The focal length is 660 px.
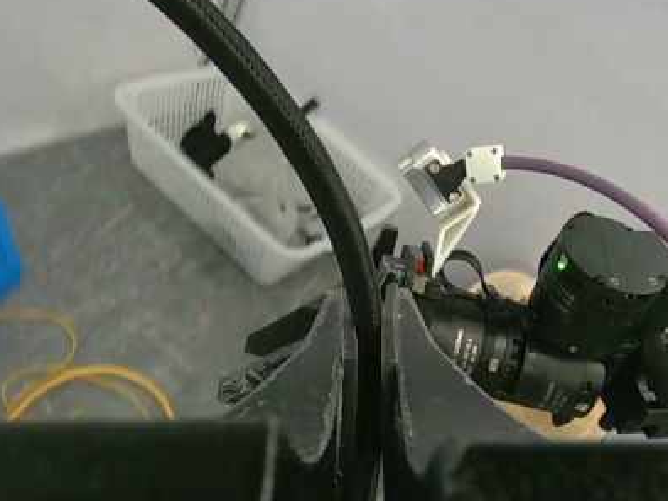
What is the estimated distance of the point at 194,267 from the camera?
0.836 meters

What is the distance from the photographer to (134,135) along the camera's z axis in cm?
85.7

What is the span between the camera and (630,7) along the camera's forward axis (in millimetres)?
679

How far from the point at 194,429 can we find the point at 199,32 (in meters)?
0.074

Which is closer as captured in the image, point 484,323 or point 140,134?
point 484,323

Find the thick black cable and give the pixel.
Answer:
[223, 64]

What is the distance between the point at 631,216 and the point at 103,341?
0.611 meters

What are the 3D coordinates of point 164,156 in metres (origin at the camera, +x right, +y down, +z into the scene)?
(-0.208, -0.117, 0.827)

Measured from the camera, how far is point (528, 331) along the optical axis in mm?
356

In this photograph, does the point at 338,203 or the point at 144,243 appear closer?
the point at 338,203

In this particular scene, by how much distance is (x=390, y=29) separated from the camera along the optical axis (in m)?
0.861

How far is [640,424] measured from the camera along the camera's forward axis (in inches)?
14.14

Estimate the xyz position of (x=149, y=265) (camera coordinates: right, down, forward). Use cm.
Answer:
(-21.9, 1.7, 80.7)

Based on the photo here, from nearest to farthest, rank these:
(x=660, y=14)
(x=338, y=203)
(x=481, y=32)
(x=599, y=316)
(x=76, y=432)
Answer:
1. (x=76, y=432)
2. (x=338, y=203)
3. (x=599, y=316)
4. (x=660, y=14)
5. (x=481, y=32)

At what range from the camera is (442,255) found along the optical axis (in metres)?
0.358

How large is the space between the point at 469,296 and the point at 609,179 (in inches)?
18.69

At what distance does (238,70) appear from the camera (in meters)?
0.098

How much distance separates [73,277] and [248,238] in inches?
7.76
